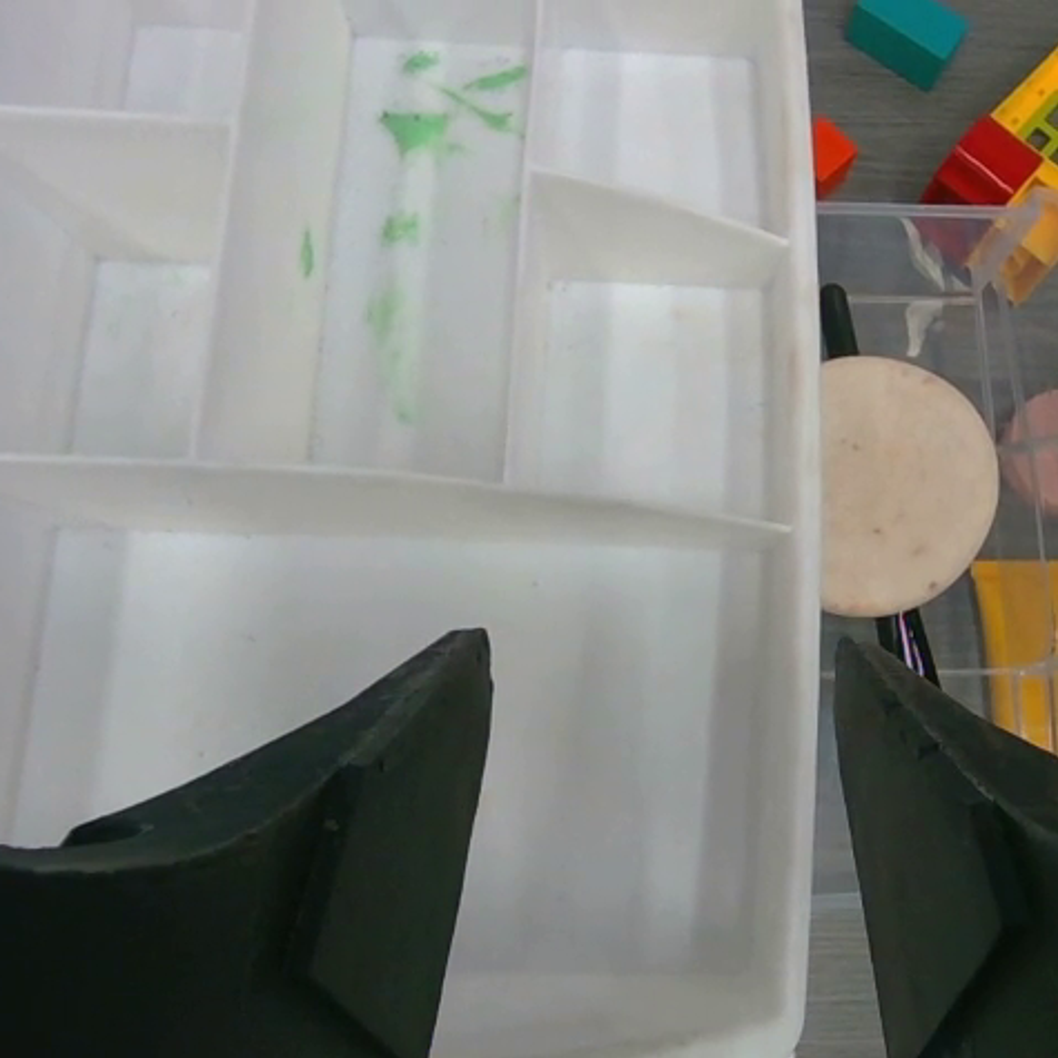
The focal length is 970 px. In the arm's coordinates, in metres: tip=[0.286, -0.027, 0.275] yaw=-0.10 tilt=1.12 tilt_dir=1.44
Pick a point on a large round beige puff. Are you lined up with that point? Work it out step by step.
Large round beige puff: pixel (907, 453)
Where the gripper would land if lowered vertically: (647, 686)
Gap right in the picture ≈ 0.090 m
Gap up in the picture ≈ 0.087 m
Picture right, in the arm's axes = (cos(yaw), sin(yaw)) = (cos(-0.10), sin(-0.10)) = (0.995, -0.100)
Picture up, in the arm's axes = (-sin(yaw), cos(yaw)) = (0.100, 0.995)
Move = gap right × picture right + gap up × picture up = 0.090 × (0.995, -0.100) + 0.087 × (0.100, 0.995) = (0.098, 0.078) m
Target = tip + move = (0.286, -0.027) + (0.098, 0.078) = (0.384, 0.051) m
Distance to move = √(0.098² + 0.078²) = 0.125 m
Lined up (within 0.02 m)? 0.125 ≥ 0.02, so no
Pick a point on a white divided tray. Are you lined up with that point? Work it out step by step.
White divided tray: pixel (297, 359)
Where the gripper would land if lowered vertically: (647, 686)
Gap right in the picture ≈ -0.074 m
Gap up in the picture ≈ 0.065 m
Picture right, in the arm's axes = (cos(yaw), sin(yaw)) = (cos(-0.10), sin(-0.10)) = (0.995, -0.100)
Picture up, in the arm's axes = (-sin(yaw), cos(yaw)) = (0.100, 0.995)
Move = gap right × picture right + gap up × picture up = -0.074 × (0.995, -0.100) + 0.065 × (0.100, 0.995) = (-0.067, 0.072) m
Target = tip + move = (0.286, -0.027) + (-0.067, 0.072) = (0.219, 0.045) m
Distance to move = √((-0.067)² + 0.072²) = 0.098 m
Lined up (within 0.02 m)? 0.098 ≥ 0.02, so no
